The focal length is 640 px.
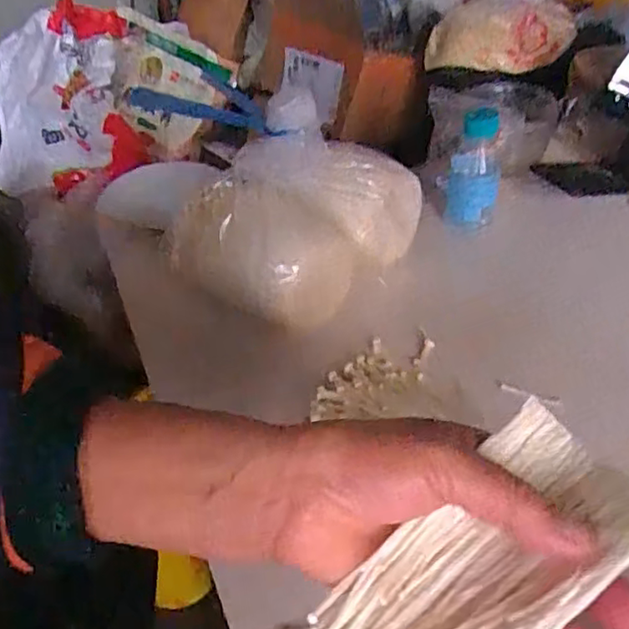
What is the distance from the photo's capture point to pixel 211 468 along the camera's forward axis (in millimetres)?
251

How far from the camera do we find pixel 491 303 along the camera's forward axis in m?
0.595

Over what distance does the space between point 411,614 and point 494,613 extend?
0.032 m

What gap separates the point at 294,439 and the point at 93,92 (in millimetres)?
755

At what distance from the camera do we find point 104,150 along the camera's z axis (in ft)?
2.972

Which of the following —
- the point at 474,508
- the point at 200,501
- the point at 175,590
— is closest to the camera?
the point at 474,508

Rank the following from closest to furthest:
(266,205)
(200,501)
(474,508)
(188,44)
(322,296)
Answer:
(474,508) → (200,501) → (266,205) → (322,296) → (188,44)

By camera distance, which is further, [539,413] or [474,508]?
[539,413]

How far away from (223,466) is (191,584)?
57.3cm

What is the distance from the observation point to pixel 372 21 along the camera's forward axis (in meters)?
0.785

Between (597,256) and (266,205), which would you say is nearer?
(266,205)

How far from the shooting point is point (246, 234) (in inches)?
18.96

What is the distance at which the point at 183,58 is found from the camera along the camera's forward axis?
2.936 ft

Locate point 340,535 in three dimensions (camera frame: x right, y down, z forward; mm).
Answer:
(10, 82, 241)

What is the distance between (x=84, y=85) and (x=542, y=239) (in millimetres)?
635

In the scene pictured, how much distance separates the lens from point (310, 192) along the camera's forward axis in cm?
47.6

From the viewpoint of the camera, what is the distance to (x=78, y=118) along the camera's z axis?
2.822 ft

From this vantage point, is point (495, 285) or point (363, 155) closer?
point (363, 155)

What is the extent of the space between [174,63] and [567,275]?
0.613 meters

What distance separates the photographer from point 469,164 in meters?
0.562

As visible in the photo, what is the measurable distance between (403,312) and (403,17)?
0.408 metres

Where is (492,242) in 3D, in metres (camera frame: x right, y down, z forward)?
(0.164, -0.067, 0.594)

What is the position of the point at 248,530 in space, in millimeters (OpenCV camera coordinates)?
(-25, 82, 247)
